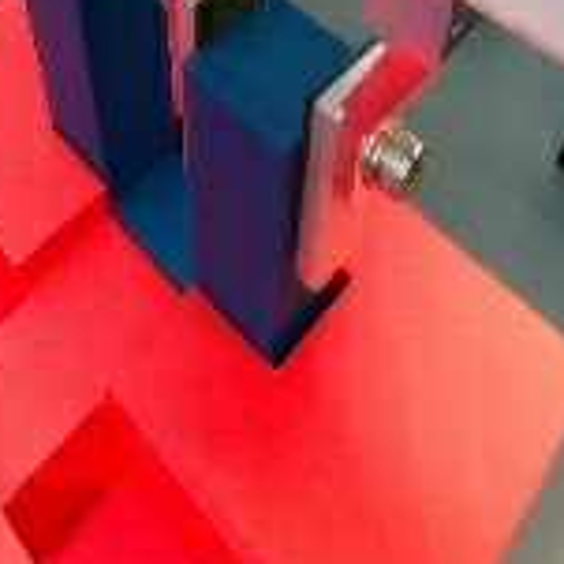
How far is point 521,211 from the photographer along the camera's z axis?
26.8 centimetres

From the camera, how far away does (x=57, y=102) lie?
18.6cm

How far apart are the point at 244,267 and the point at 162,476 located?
0.154ft

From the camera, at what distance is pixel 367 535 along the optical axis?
0.455 ft

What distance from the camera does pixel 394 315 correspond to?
0.554 ft

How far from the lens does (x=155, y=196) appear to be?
0.644 ft

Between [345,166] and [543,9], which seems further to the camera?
[345,166]

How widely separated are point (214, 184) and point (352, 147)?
0.04m

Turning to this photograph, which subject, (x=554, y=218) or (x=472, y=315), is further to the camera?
(x=554, y=218)

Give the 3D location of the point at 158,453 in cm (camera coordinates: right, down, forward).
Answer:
(-3.1, 3.2, 14.4)

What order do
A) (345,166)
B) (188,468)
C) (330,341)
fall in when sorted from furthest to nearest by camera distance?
(330,341)
(188,468)
(345,166)

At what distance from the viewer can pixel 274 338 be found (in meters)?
0.15

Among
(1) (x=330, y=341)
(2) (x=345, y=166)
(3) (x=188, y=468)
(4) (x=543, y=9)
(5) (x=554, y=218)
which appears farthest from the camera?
(5) (x=554, y=218)

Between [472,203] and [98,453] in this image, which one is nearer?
[98,453]

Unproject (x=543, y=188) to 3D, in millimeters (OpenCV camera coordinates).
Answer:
(117, -31, 275)

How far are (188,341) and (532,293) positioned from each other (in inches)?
6.08

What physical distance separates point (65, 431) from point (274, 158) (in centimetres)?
8.3

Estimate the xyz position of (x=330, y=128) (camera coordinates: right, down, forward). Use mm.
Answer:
(9, -22, 113)

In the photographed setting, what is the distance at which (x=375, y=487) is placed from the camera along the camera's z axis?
0.14 meters

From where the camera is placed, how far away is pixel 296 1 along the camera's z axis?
331mm

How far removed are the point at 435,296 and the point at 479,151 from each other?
0.427 feet

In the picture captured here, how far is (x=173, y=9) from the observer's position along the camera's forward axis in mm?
131

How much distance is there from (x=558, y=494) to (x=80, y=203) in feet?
0.58
